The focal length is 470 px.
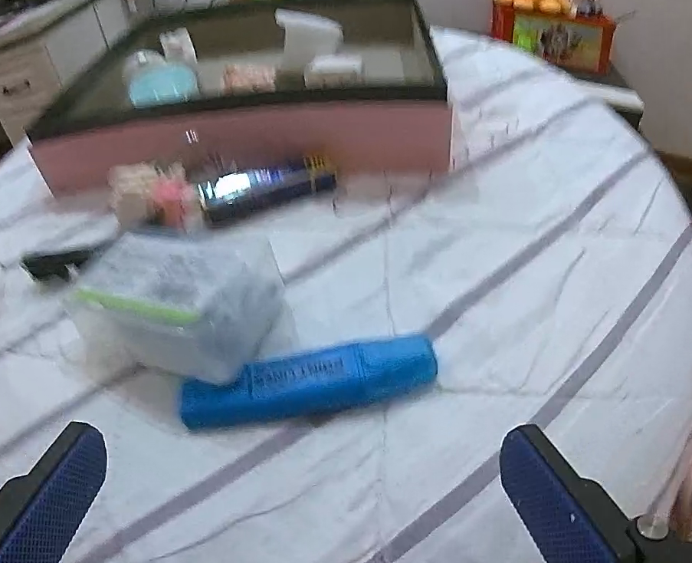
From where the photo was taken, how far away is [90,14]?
104.7 centimetres

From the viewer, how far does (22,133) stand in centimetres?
110.5

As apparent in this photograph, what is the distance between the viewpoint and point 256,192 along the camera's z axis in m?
0.257

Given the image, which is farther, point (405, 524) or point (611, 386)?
point (611, 386)

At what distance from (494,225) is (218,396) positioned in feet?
0.536

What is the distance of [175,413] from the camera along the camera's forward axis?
0.589 feet

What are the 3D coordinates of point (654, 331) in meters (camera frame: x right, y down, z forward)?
(0.148, 0.022, 0.191)

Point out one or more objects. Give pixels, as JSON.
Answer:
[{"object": "clear plastic case", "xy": [174, 303]}]

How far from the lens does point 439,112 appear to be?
252mm

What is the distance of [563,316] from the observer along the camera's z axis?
0.658 ft

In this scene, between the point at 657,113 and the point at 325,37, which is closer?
the point at 325,37

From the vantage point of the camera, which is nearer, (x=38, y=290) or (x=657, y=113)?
(x=38, y=290)

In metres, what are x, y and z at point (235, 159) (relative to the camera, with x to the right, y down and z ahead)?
(-0.067, -0.075, 0.279)

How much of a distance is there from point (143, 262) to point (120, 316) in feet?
0.102

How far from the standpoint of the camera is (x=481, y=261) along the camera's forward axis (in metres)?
0.226

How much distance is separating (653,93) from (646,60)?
123 millimetres

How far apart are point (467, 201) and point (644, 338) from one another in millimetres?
122

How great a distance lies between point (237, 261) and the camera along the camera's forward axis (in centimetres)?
18.6
